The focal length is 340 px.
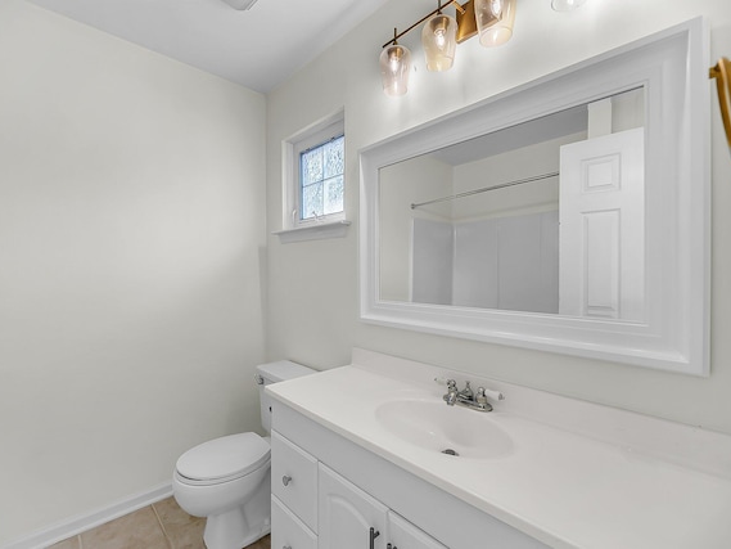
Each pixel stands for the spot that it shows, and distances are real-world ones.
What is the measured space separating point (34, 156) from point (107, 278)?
627 millimetres

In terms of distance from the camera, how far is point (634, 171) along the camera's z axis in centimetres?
88

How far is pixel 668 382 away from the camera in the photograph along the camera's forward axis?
83 cm

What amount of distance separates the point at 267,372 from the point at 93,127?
60.5 inches

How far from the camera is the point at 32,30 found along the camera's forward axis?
1.49 meters

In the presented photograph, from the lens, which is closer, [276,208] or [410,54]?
[410,54]

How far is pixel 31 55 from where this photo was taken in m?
1.49

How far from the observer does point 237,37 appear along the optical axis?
173 cm

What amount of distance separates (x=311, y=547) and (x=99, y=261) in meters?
1.61

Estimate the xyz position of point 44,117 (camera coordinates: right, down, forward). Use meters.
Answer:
(-1.50, -0.73, 1.52)

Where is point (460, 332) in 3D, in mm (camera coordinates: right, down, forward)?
(332, 204, 1212)

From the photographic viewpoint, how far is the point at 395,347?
146cm

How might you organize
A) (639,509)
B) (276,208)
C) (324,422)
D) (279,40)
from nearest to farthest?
(639,509) < (324,422) < (279,40) < (276,208)

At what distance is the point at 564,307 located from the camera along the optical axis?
3.26ft

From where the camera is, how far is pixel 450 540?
73 centimetres

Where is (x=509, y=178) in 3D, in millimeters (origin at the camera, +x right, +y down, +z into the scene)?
(465, -314, 1121)

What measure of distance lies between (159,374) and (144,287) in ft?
1.63

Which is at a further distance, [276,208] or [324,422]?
[276,208]

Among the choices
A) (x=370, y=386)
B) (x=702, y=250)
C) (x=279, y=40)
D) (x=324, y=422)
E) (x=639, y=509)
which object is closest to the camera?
(x=639, y=509)

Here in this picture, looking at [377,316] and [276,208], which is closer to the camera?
[377,316]

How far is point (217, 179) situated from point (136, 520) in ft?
6.25

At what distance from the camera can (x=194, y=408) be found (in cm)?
197

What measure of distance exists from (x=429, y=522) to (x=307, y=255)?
56.3 inches
